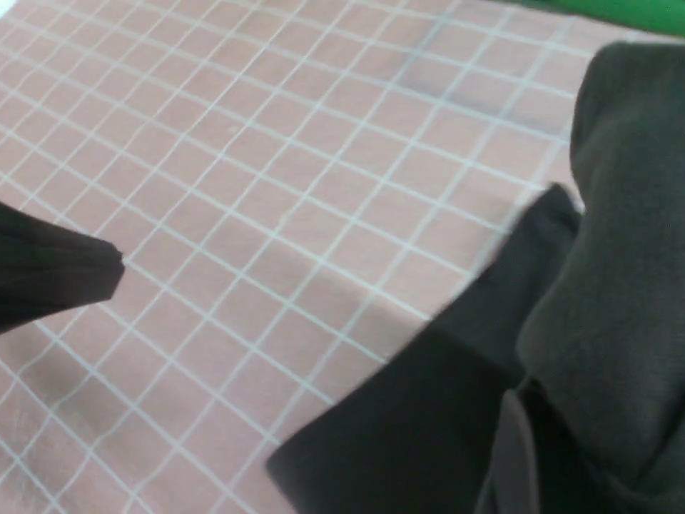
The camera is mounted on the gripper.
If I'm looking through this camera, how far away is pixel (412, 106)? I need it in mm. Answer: about 511 mm
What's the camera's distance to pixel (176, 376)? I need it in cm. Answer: about 45.0 cm
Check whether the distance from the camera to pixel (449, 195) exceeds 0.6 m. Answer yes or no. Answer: no
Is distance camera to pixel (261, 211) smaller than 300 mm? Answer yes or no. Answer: no
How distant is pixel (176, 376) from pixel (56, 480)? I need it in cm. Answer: about 10.6 cm
